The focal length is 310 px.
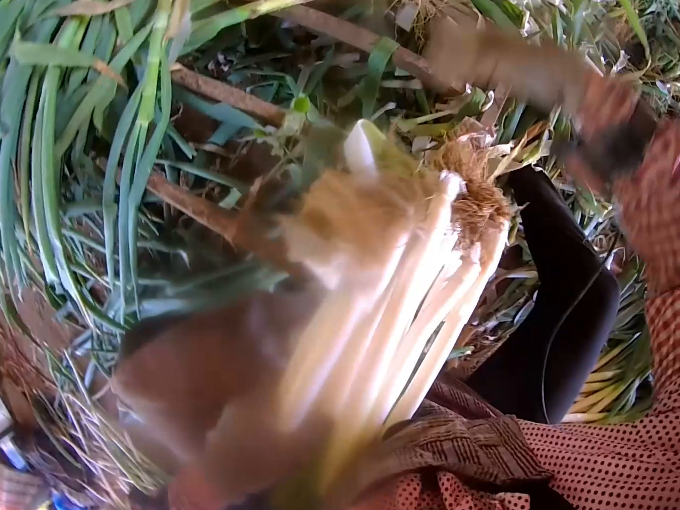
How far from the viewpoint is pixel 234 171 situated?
0.650 m

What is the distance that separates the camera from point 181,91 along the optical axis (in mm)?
400

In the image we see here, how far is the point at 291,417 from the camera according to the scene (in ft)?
0.730

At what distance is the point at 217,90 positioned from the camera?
38.1 cm

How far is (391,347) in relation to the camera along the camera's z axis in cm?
24.5

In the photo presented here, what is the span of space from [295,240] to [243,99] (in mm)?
268

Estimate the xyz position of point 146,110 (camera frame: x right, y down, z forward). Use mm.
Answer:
(-271, -199, 332)

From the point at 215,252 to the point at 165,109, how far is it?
0.403 meters

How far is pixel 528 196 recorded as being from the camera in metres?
0.487

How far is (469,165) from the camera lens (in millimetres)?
357

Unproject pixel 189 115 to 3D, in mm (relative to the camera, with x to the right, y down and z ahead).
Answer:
(-383, -347, 650)

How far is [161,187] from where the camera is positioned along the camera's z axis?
390 millimetres

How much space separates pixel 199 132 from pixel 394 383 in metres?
0.684

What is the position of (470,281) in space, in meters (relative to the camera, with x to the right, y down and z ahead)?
(0.126, 0.026, 0.281)

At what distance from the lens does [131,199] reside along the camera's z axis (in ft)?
1.279
